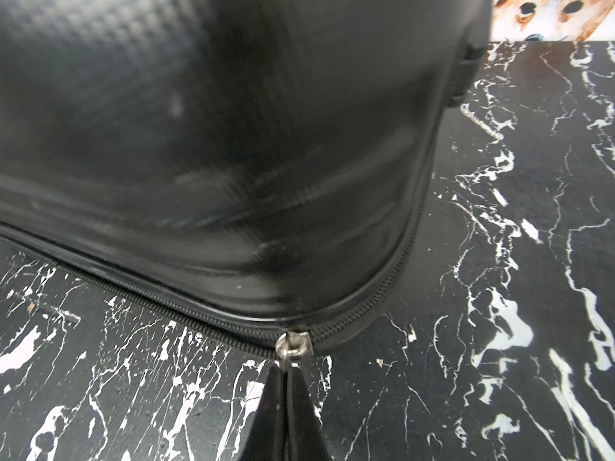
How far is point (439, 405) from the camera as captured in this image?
0.173 meters

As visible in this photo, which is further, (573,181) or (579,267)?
(573,181)

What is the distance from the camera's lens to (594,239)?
8.70 inches

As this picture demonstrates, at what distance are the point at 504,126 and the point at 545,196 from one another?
0.085 m

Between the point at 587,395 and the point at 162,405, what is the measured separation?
0.281 m

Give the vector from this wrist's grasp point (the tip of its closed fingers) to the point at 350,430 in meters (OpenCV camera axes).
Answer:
(0.034, 0.069, 0.074)

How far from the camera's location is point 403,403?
174 mm

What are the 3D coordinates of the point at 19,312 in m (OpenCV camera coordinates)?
(-0.276, 0.073, 0.225)

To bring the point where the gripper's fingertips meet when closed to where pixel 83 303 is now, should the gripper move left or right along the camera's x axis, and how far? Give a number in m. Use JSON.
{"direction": "left", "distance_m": 0.203}

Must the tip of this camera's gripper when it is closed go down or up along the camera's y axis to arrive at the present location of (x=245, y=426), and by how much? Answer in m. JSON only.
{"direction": "down", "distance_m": 0.074}

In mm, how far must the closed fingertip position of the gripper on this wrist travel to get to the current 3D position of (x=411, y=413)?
122

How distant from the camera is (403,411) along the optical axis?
17.3 centimetres

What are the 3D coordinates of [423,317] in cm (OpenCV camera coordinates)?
(8.6, 6.1, 20.0)

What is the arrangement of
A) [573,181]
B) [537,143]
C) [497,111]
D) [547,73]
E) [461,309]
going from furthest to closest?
[547,73], [497,111], [537,143], [573,181], [461,309]

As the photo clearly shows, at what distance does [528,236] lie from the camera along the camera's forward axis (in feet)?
0.743

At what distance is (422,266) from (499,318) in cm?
5.9

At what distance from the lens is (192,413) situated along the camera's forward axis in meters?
0.178

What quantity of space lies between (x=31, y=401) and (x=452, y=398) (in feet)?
1.036

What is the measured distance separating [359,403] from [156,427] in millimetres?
144

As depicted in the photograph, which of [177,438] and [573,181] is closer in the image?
[177,438]

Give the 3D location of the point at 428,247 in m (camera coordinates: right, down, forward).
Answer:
(0.101, 0.014, 0.227)

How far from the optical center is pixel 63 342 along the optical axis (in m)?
0.208

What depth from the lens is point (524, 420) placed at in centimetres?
16.7

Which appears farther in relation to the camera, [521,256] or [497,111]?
[497,111]

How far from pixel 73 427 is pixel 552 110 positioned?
1.686ft

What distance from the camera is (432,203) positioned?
9.80 inches

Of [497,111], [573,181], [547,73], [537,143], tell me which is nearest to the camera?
[573,181]
